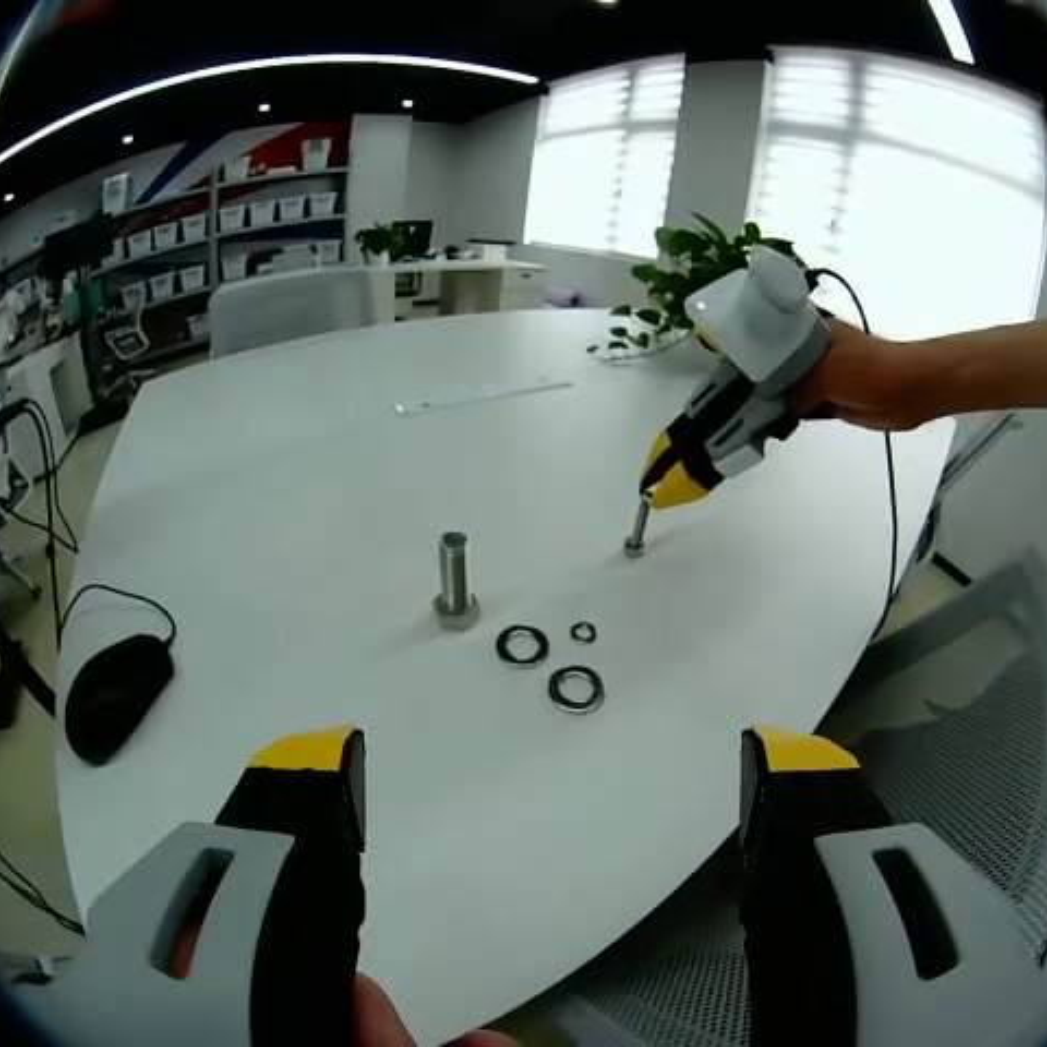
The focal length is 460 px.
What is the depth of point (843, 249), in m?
1.861
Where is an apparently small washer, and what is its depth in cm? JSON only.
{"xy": [587, 675], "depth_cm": 29.1}
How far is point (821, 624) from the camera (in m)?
0.344
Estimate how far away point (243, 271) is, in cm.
321.8
